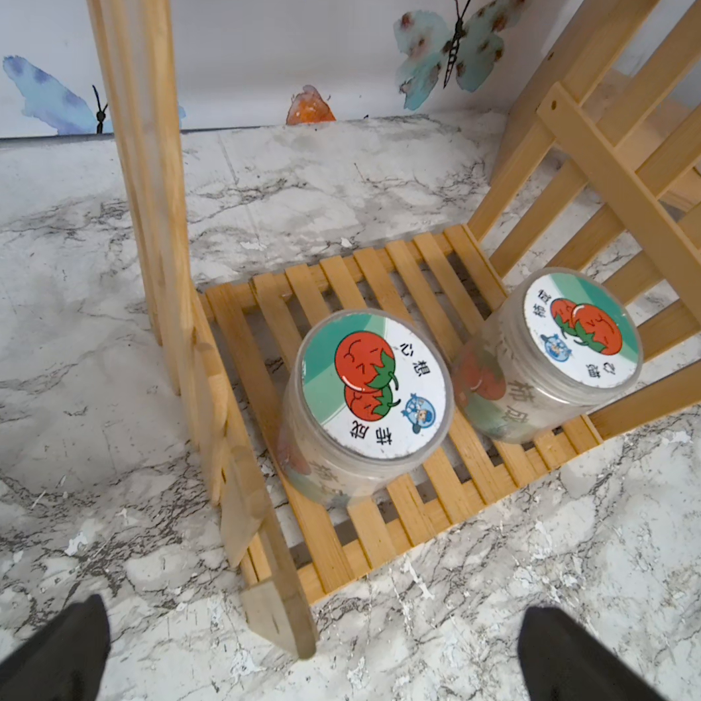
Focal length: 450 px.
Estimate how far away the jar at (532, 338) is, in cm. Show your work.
True size ≈ 7.8 cm
Endpoints: (510, 295), (572, 418)
Size in the image = √((572 − 510)² + (418 − 295)²) = 138 px
Distance = focal length × true size / size in the image = 450 × 7.8 / 138 = 25.4 cm
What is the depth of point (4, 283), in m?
0.32
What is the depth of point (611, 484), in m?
0.35
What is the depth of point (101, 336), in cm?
31.5
